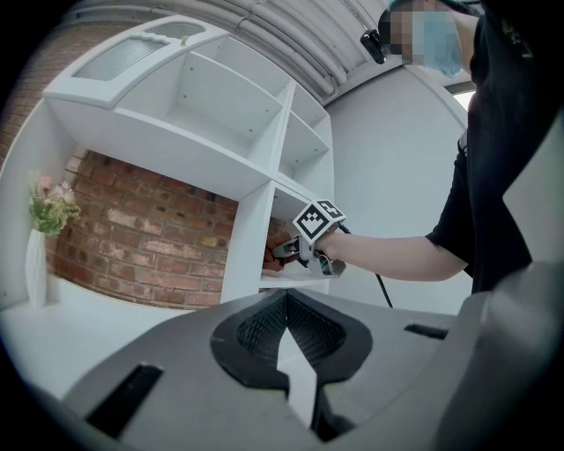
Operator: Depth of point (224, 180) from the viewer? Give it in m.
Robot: 0.357 m
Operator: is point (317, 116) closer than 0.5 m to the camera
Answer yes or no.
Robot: no
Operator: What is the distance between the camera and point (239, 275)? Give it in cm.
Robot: 33.5 cm
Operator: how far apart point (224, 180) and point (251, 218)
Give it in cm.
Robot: 14.2 cm
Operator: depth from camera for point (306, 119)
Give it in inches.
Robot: 27.5 in
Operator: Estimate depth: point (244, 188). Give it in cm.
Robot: 39.8 cm
